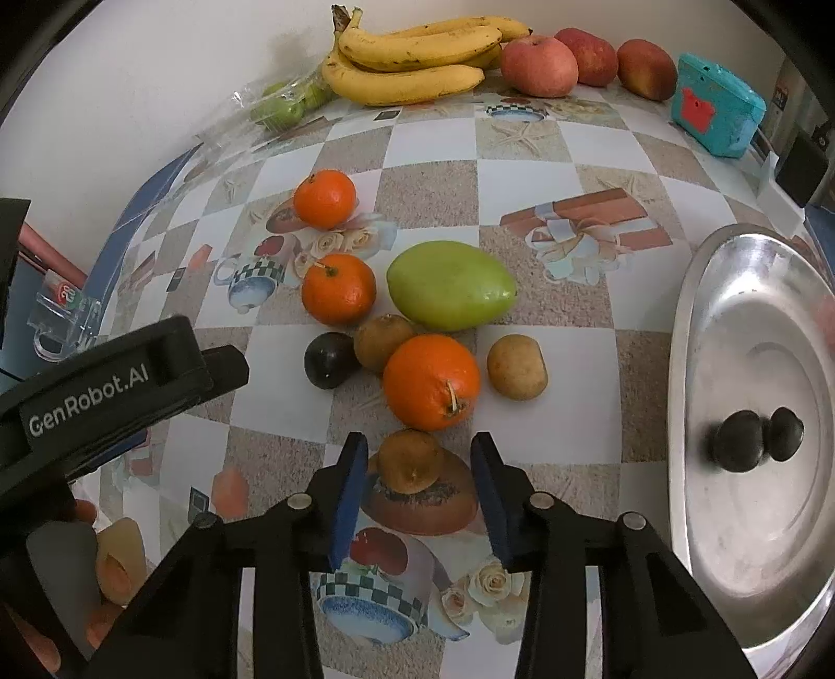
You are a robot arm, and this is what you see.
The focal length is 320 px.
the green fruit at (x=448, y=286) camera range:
12.2 cm
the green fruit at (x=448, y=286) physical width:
4.9 cm
